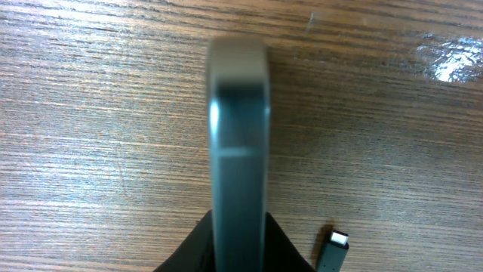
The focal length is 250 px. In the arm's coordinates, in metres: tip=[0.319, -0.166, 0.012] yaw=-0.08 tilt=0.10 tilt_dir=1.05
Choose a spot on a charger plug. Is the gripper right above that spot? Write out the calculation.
Charger plug: at (337, 242)
Going straight down, the gripper lands at: (237, 191)
Gap right in the picture: about 0.053 m
Gap up in the picture: about -0.030 m
Picture right, in the arm's axes = (cos(yaw), sin(yaw)) = (cos(-0.08), sin(-0.08)) = (0.997, -0.080)
Picture up, in the arm's axes = (-sin(yaw), cos(yaw)) = (0.080, 0.997)
Move = gap right * picture right + gap up * picture up = 0.053 * (0.997, -0.080) + (-0.030) * (0.080, 0.997) = (0.050, -0.034) m
New position = tip + move = (0.319, -0.166) + (0.050, -0.034) = (0.369, -0.200) m
Length of the move = sqrt(0.050^2 + (-0.034)^2) = 0.060 m
Lined up (within 0.02 m)? 0.060 >= 0.02, so no
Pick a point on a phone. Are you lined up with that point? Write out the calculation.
Phone: at (239, 136)
Going straight down, the gripper lands at: (237, 191)
Gap right in the picture: about -0.001 m
Gap up in the picture: about 0.047 m
Picture right, in the arm's axes = (cos(yaw), sin(yaw)) = (cos(-0.08), sin(-0.08)) = (0.997, -0.080)
Picture up, in the arm's axes = (-sin(yaw), cos(yaw)) = (0.080, 0.997)
Move = gap right * picture right + gap up * picture up = -0.001 * (0.997, -0.080) + 0.047 * (0.080, 0.997) = (0.003, 0.047) m
New position = tip + move = (0.319, -0.166) + (0.003, 0.047) = (0.322, -0.119) m
Length of the move = sqrt(0.003^2 + 0.047^2) = 0.047 m
Lined up (within 0.02 m)? 0.047 >= 0.02, so no
